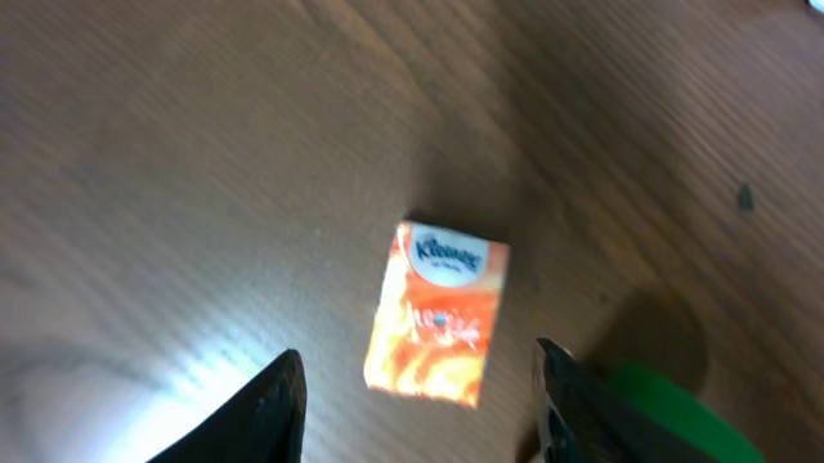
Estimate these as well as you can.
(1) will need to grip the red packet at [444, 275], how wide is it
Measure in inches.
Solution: 2.0 in
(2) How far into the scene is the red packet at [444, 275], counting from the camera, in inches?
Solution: 7.4 in
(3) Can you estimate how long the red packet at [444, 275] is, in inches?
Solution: 2.9 in
